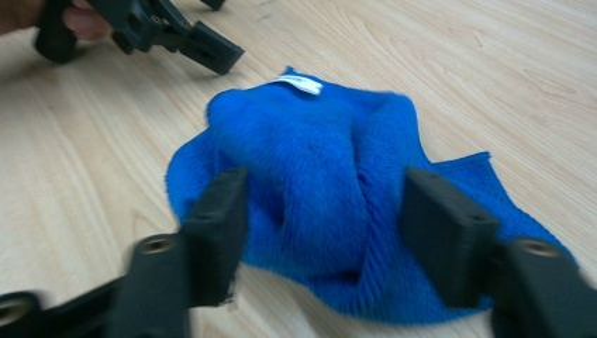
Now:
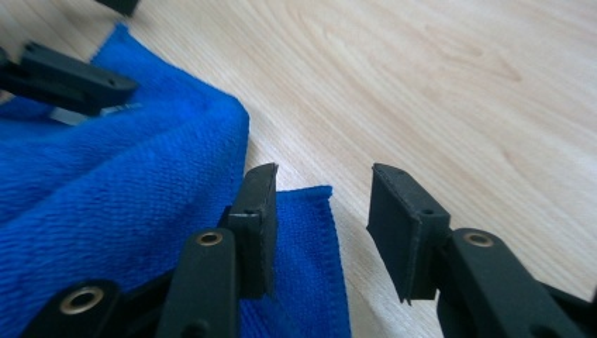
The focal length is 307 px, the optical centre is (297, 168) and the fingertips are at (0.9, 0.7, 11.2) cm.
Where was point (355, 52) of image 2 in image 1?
[472, 87]
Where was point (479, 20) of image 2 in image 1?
[568, 67]
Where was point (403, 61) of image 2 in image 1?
[512, 95]
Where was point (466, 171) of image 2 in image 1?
[580, 177]
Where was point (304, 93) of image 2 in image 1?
[439, 114]
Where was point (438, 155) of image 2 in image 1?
[554, 164]
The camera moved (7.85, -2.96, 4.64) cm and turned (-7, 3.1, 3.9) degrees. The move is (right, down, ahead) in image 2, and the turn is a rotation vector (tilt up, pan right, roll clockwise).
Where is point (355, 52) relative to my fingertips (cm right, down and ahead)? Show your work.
Match in image 1: (472, 87)
Lens distortion: small
Without the rotation = (472, 87) rotated by (7, -3.1, -3.9) degrees = (450, 37)
Disparity in x = 450 − 355 = 95 px
Pixels from centre = 450 − 297 = 153 px
Depth = (focal length × move right − pixels from centre × move ahead) / disparity = (307 × 7.85 − 153 × 4.64) / 95 = (2409.95 − 709.92) / 95 = 1700.03 / 95 = 17.9 cm
Right of the camera = (x − centre x) × depth / focal length = (355 − 297) × 17.9 / 307 = 3.4 cm
Down from the camera = (y − centre y) × depth / focal length = (52 − 168) × 17.9 / 307 = -6.8 cm
From the fingertips = (right, down, depth) − fingertips = (3.4, -6.8, 17.9) − (0.9, 0.7, 11.2) = (2.5, -7.5, 6.7) cm
Between the fingers? no
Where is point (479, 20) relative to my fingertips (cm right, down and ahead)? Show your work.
Match in image 1: (568, 67)
Lens distortion: small
Without the rotation = (568, 67) rotated by (7, -3.1, -3.9) degrees = (544, 11)
Disparity in x = 544 − 479 = 65 px
Pixels from centre = 544 − 297 = 247 px
Depth = (focal length × move right − pixels from centre × move ahead) / disparity = (307 × 7.85 − 247 × 4.64) / 65 = (2409.95 − 1146.08) / 65 = 1263.87 / 65 = 19.4 cm
Right of the camera ≈ 11.6 cm
Down from the camera ≈ -9.5 cm
From the fingertips = (right, down, depth) − fingertips = (11.6, -9.5, 19.4) − (0.9, 0.7, 11.2) = (10.7, -10.2, 8.2) cm
Between the fingers? no
